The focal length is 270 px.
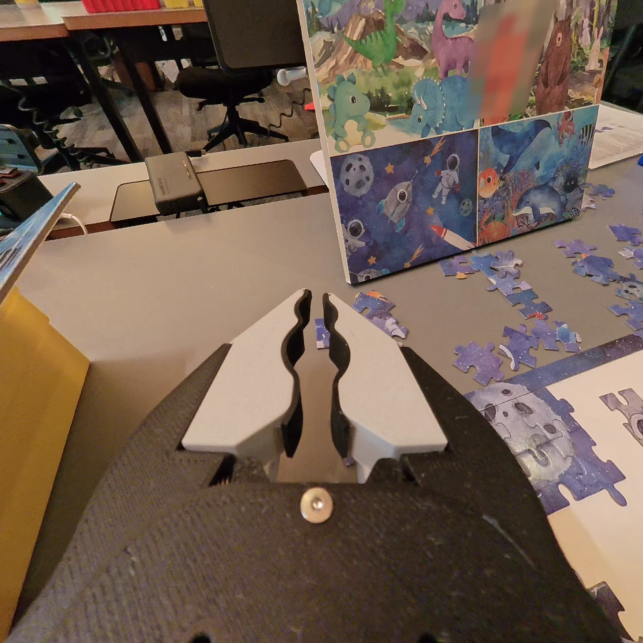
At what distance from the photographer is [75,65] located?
1.303 m

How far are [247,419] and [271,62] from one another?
26.2 centimetres

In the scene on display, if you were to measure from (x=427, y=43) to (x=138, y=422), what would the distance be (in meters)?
0.366

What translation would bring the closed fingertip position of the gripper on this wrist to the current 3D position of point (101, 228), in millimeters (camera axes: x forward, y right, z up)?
(192, -280, 104)

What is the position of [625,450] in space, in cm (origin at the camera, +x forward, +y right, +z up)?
(17.7, 20.0, -8.5)

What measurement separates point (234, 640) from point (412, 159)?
0.293m

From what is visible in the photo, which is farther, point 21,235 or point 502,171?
point 502,171

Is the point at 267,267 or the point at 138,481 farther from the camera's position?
the point at 267,267

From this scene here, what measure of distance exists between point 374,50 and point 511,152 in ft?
0.550

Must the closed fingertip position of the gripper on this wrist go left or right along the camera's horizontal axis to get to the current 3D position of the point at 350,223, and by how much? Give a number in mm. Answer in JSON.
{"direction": "right", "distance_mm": 26}

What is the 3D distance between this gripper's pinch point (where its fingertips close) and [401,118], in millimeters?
186

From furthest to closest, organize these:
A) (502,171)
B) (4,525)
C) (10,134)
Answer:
(10,134)
(502,171)
(4,525)

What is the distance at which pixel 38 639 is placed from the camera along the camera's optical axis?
0.039 meters

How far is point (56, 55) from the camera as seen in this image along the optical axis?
1.181 m

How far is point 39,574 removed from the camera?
14.6 centimetres

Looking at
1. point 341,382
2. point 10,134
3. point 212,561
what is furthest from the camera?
point 10,134

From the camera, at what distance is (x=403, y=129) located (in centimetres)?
23.1

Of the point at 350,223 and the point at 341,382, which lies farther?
the point at 350,223

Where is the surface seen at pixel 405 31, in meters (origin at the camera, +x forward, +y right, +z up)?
(0.208, 0.065, 0.223)

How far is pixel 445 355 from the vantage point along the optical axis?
0.222 m

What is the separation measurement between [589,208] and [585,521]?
0.371 m

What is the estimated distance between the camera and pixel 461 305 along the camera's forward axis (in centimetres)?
25.3

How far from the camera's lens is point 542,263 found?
0.935 ft

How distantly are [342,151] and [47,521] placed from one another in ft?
1.051

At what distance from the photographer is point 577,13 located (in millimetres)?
243

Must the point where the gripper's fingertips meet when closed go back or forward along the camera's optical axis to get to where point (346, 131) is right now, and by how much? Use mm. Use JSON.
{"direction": "forward", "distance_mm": 65}

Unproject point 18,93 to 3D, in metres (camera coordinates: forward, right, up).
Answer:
(1.150, -1.291, 0.973)
